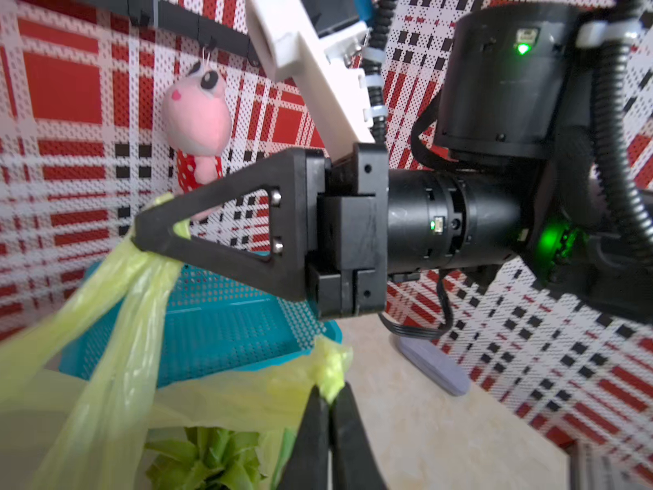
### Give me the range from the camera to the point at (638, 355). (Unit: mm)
471 mm

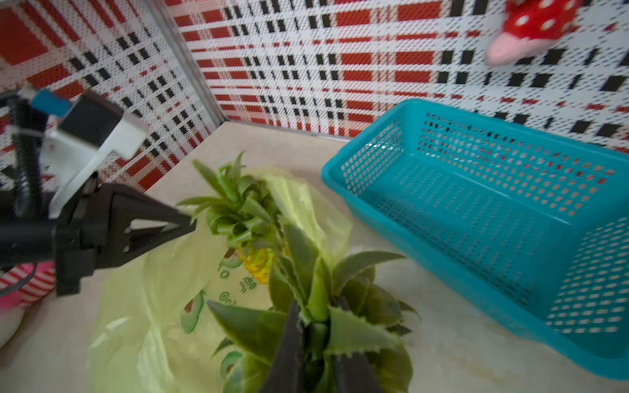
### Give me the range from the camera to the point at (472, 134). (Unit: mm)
383 mm

